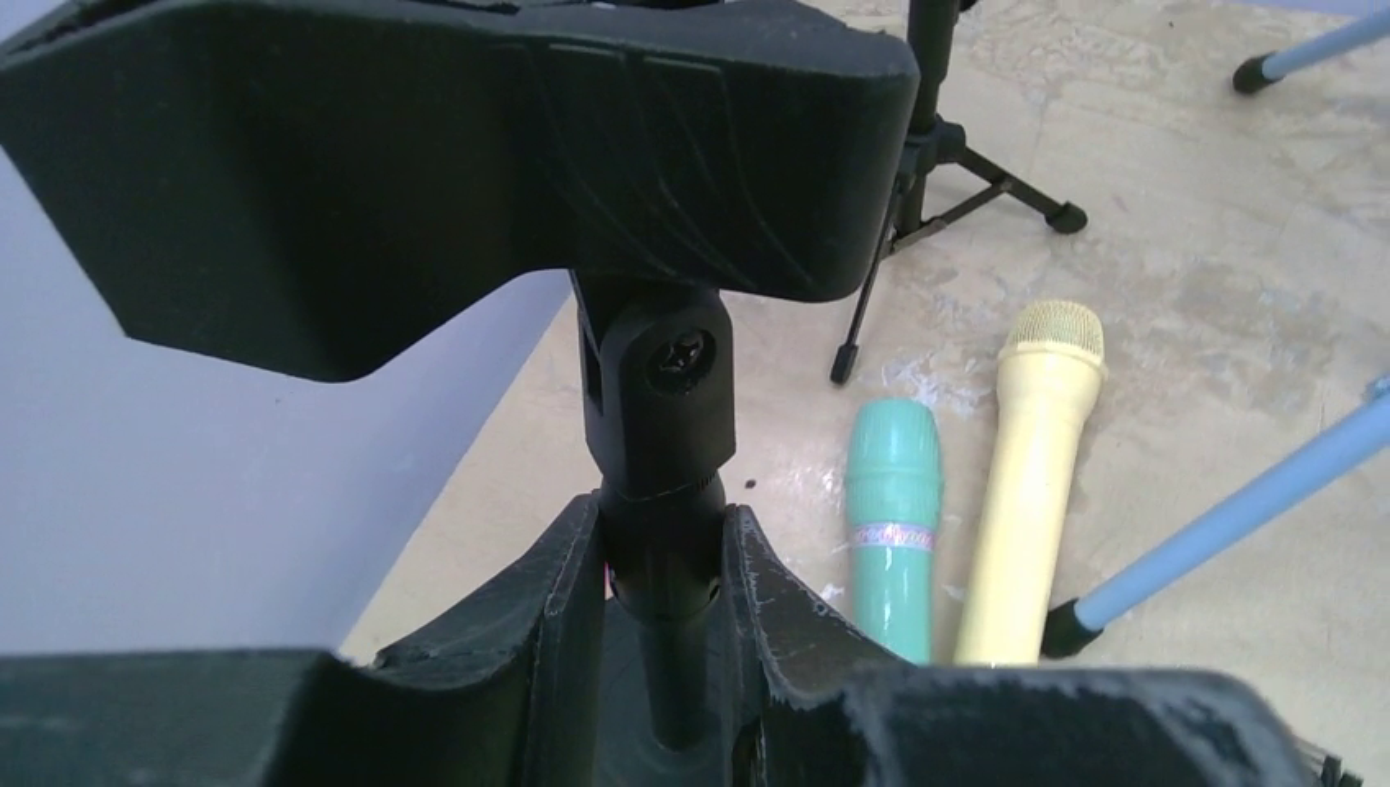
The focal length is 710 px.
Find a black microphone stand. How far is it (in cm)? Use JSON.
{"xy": [933, 146], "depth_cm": 33.4}
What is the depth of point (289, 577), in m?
0.352
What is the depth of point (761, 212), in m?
0.081
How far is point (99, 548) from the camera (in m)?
0.268
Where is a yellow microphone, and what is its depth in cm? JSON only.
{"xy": [1054, 348], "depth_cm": 32.4}
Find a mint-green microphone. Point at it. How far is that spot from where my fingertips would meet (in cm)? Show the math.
Where the fingertips would meet: pixel (669, 514), depth: about 14.8 cm
Mint-green microphone: pixel (895, 446), depth: about 32.0 cm
Forward = object depth - fingertip depth = 32.0 - 14.8 = 17.2 cm
Right of the fingertips: about 9.4 cm
Down from the fingertips: about -0.2 cm
Distance = sqrt(forward^2 + right^2 + down^2) = sqrt(17.2^2 + 9.4^2 + (-0.2)^2) = 19.6 cm
